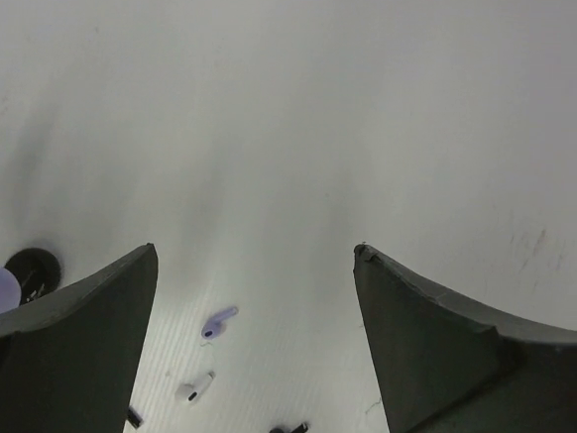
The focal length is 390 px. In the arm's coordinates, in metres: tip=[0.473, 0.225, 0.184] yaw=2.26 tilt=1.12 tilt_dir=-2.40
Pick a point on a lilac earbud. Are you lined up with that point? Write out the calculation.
Lilac earbud: at (212, 330)
Going straight down, the gripper lands at: (277, 276)
Gap right in the picture ≈ -0.049 m
Gap up in the picture ≈ -0.042 m
Picture right, in the arm's axes = (cos(yaw), sin(yaw)) = (cos(2.26), sin(2.26)) = (-0.636, 0.772)
Picture up, in the arm's axes = (-sin(yaw), cos(yaw)) = (-0.772, -0.636)
Move = gap right × picture right + gap up × picture up = -0.049 × (-0.636, 0.772) + (-0.042) × (-0.772, -0.636) = (0.064, -0.011) m
Goal = tip + move = (0.473, 0.225) + (0.064, -0.011) = (0.537, 0.214) m
Length of the move = √(0.064² + (-0.011)²) = 0.065 m
Lined up (within 0.02 m)? 0.065 ≥ 0.02, so no
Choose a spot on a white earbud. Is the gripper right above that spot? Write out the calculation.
White earbud: at (187, 392)
Going straight down, the gripper lands at: (277, 276)
Gap right in the picture ≈ -0.071 m
Gap up in the picture ≈ -0.091 m
Picture right, in the arm's axes = (cos(yaw), sin(yaw)) = (cos(2.26), sin(2.26)) = (-0.636, 0.772)
Picture up, in the arm's axes = (-sin(yaw), cos(yaw)) = (-0.772, -0.636)
Move = gap right × picture right + gap up × picture up = -0.071 × (-0.636, 0.772) + (-0.091) × (-0.772, -0.636) = (0.115, 0.003) m
Goal = tip + move = (0.473, 0.225) + (0.115, 0.003) = (0.588, 0.228) m
Length of the move = √(0.115² + 0.003²) = 0.115 m
Lined up (within 0.02 m)? 0.115 ≥ 0.02, so no
